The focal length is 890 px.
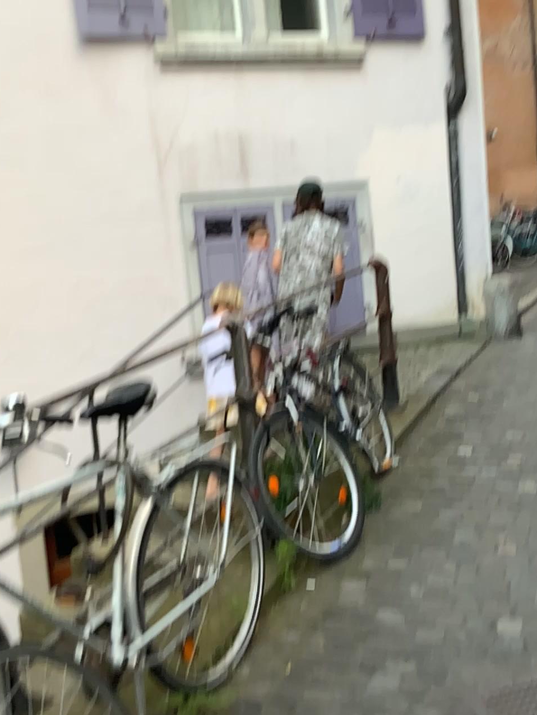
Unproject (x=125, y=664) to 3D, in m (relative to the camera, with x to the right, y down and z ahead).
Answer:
(-0.39, 0.83, 2.43)

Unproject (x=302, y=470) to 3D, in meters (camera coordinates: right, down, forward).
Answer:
(0.15, 0.49, 3.89)

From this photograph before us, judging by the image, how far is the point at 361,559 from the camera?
3657 millimetres

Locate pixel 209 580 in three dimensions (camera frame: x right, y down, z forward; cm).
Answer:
(-19, 71, 284)

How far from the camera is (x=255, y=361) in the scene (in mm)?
3696

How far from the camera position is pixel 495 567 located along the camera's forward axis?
3.44 metres

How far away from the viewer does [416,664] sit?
281 cm

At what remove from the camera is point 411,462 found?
4.79m

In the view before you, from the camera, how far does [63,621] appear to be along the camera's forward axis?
7.07 feet

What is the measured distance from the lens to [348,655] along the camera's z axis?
2.89 metres

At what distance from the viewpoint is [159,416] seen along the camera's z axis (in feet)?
8.81

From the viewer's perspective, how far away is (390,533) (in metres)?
3.89

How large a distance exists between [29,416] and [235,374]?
168 centimetres
